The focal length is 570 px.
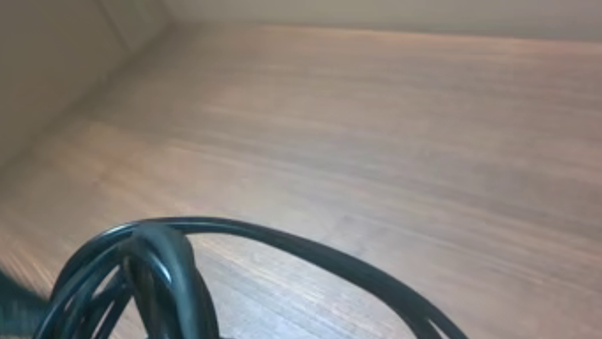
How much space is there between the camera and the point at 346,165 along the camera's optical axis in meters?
0.609

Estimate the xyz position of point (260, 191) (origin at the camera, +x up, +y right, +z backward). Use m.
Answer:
(-0.024, -0.046, -0.626)

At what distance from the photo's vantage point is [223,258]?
0.570 metres

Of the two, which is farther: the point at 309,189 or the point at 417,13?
the point at 417,13

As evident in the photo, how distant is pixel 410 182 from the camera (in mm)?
561

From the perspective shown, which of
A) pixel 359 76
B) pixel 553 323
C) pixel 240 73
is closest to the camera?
pixel 553 323

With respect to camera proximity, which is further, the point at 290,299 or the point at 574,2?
the point at 574,2

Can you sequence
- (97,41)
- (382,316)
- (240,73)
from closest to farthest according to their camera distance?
(382,316)
(240,73)
(97,41)

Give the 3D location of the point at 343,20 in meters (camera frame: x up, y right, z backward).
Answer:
(0.207, 0.055, -0.810)

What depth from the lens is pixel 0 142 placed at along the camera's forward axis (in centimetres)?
88.0

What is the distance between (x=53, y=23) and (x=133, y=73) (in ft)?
0.521

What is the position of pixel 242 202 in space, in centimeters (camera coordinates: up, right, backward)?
(-3.5, -6.5, -62.2)

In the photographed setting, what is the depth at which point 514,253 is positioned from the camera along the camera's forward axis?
47.1cm

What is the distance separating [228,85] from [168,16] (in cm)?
32.1

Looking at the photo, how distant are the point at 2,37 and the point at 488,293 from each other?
0.788 m

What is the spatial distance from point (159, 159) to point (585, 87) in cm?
47.7

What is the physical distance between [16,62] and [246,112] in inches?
16.54

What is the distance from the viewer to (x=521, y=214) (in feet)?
1.628

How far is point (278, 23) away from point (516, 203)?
20.16 inches

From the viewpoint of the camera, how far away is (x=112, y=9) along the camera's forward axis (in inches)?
38.07

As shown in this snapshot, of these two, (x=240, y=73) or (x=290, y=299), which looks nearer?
(x=290, y=299)

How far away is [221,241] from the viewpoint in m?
0.590

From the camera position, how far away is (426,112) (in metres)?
0.627
